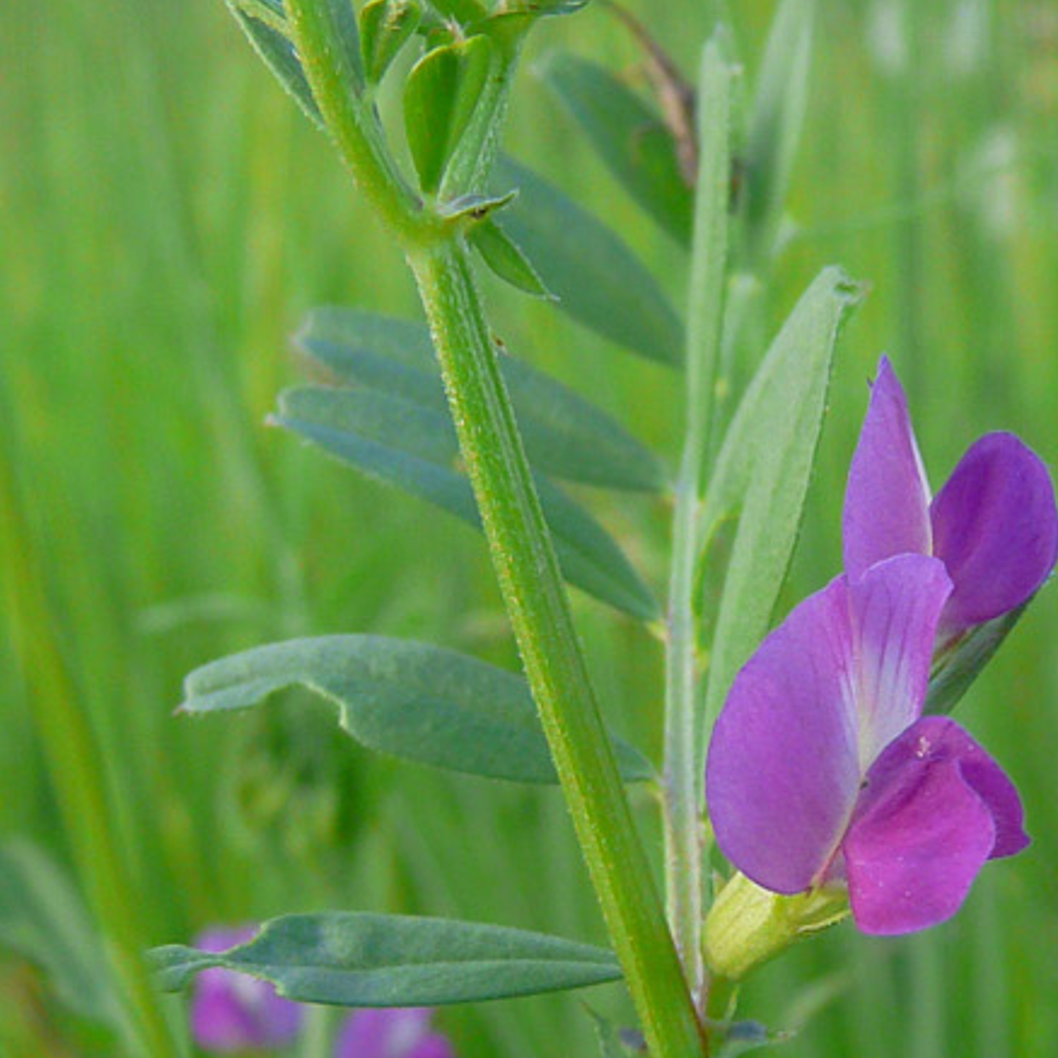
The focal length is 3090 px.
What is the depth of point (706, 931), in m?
0.136
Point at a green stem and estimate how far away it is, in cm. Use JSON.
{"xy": [646, 972], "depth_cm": 13.0}
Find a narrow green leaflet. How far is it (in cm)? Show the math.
Location: (397, 701)
Opposite edges: (206, 660), (643, 762)
Size in the image = sqrt((643 - 206)^2 + (762 - 660)^2) = 449 px
Physical size ≈ 2.1 cm
Distance = focal length * physical size / size in the image = 3090 * 2.1 / 449 = 14.5 cm
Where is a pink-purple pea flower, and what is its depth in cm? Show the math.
Location: (870, 689)
Opposite edges: (815, 892), (984, 438)
Size in the image = sqrt((984 - 815)^2 + (892 - 438)^2) = 484 px
Physical size ≈ 2.1 cm
Distance = focal length * physical size / size in the image = 3090 * 2.1 / 484 = 13.4 cm
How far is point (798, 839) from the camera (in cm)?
13.3
